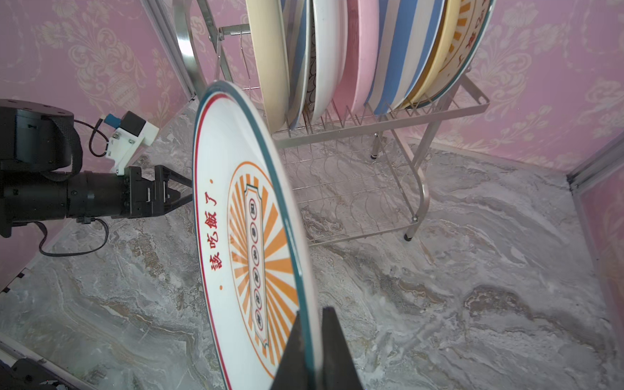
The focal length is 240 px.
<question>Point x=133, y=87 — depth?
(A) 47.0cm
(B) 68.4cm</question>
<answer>B</answer>
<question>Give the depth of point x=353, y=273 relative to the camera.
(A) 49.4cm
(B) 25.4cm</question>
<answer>A</answer>
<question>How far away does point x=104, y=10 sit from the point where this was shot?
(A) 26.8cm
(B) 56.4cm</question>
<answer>B</answer>
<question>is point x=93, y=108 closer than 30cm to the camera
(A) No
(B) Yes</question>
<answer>A</answer>
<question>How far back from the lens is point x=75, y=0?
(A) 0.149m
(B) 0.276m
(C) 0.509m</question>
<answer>C</answer>
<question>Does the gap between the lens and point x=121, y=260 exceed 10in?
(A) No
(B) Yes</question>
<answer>B</answer>
